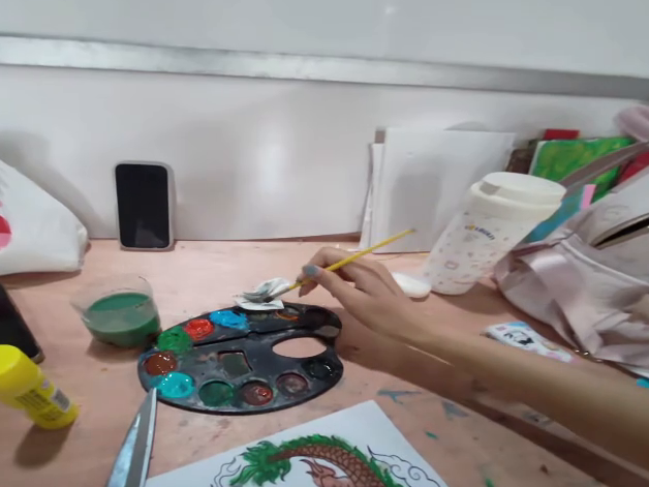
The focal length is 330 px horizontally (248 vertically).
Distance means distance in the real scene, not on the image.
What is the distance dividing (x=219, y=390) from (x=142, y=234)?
0.312 m

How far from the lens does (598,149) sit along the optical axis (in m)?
0.646

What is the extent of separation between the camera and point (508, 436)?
283 mm

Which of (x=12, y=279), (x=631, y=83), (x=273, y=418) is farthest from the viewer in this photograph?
(x=631, y=83)

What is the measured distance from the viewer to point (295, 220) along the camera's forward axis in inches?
20.90

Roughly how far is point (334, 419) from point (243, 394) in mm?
80

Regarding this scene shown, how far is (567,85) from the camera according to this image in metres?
0.587

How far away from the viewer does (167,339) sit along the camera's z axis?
28.8 centimetres

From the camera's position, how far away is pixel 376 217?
0.543 m

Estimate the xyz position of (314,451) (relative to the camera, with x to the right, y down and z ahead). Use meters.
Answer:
(-0.006, 0.210, 0.222)

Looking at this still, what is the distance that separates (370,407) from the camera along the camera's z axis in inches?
10.72

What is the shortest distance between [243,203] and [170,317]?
10.11 inches

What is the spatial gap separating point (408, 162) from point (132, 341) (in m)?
0.478

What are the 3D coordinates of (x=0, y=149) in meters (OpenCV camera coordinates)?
(-0.412, -0.165, 0.373)

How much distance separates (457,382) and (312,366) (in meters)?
0.141

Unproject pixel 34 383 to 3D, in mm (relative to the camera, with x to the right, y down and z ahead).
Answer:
(-178, 113, 153)

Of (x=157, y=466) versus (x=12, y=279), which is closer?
(x=157, y=466)

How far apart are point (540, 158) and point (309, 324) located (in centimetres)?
48.3

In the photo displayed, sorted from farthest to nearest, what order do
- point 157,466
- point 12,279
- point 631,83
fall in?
point 631,83, point 12,279, point 157,466

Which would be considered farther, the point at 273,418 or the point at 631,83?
the point at 631,83

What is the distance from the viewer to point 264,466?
7.96 inches

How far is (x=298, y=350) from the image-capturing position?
313 mm

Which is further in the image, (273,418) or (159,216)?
(159,216)
